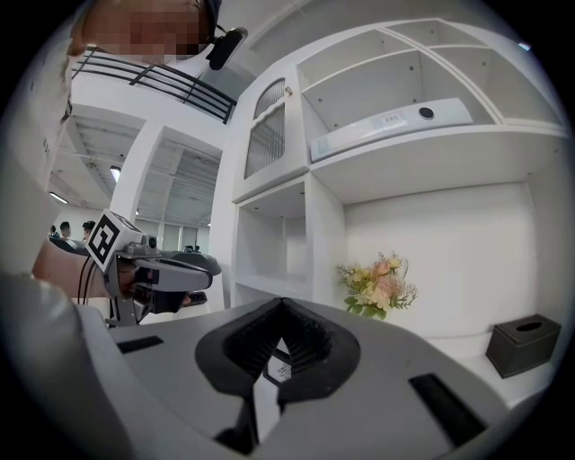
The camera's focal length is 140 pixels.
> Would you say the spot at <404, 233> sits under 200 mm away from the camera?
no
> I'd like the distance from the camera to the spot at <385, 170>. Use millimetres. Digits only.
229
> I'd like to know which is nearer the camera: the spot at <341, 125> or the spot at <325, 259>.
spot at <325, 259>
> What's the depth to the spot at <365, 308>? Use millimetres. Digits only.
257
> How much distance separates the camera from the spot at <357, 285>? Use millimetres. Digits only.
292
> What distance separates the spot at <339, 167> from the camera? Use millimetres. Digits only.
241
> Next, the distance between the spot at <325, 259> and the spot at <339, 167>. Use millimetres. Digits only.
188
